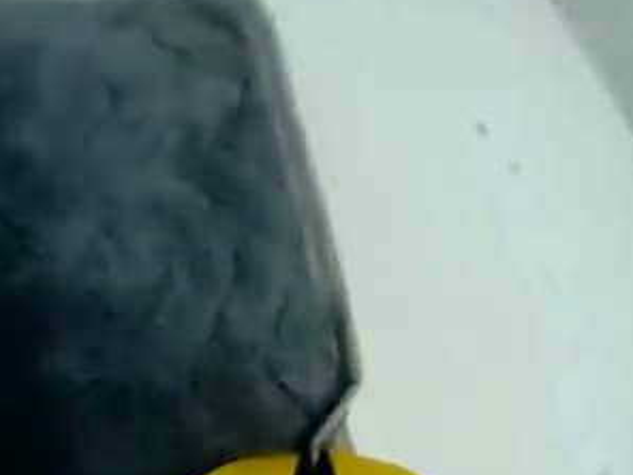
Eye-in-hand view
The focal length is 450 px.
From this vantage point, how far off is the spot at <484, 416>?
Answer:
6.4 in.
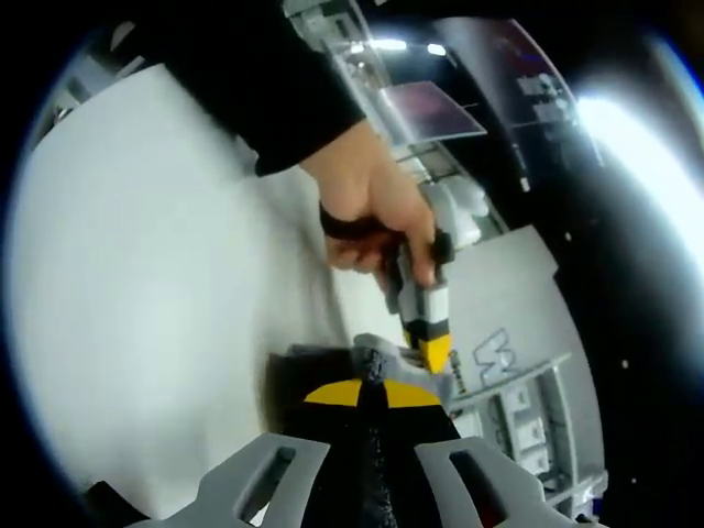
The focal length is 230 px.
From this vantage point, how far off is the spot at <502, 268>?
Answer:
99.2 in.
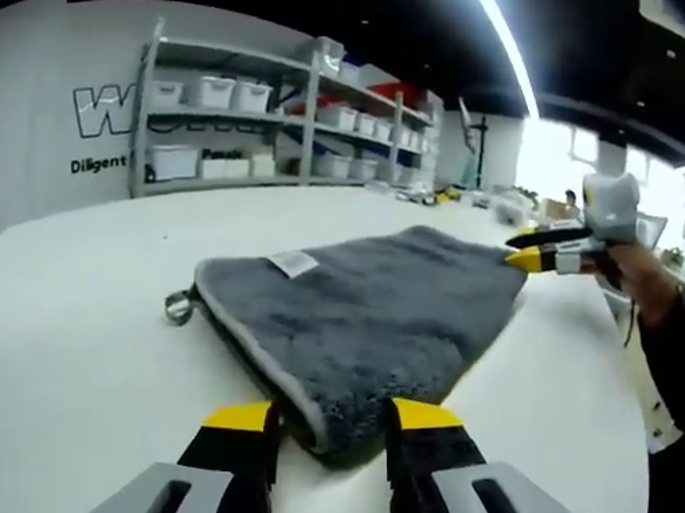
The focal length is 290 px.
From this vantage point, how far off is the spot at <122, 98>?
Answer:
62.1 in.
